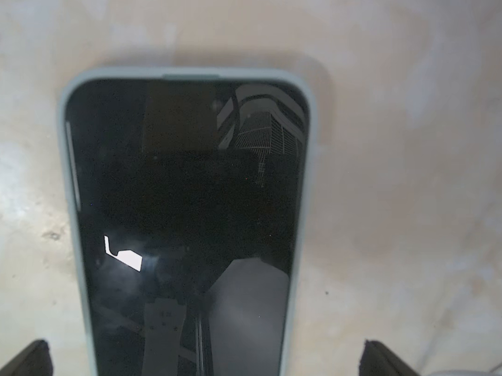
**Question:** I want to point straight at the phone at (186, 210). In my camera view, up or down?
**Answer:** Up.

